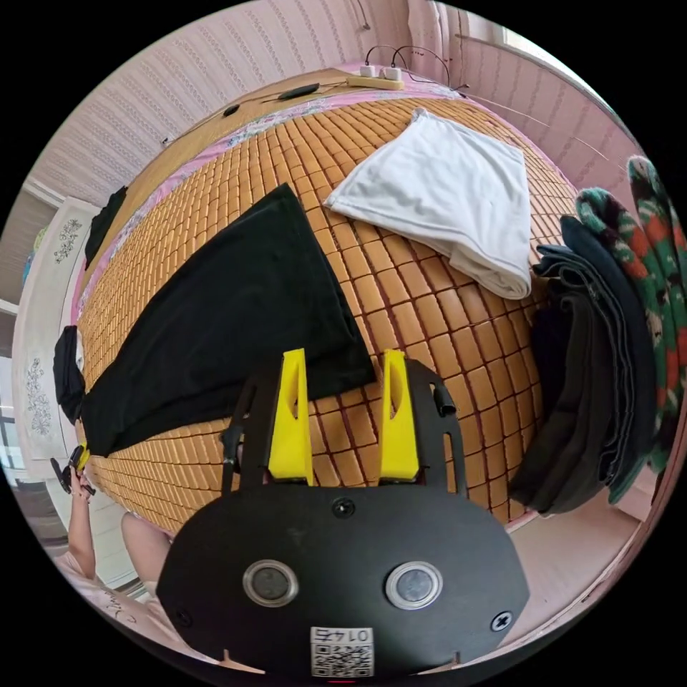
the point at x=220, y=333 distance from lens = 21.9 centimetres
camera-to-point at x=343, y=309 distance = 19.9 centimetres
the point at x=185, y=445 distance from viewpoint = 21.9 centimetres
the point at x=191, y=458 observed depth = 21.6 centimetres
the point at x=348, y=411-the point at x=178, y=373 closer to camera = The point at x=348, y=411
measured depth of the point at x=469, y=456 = 16.3 centimetres
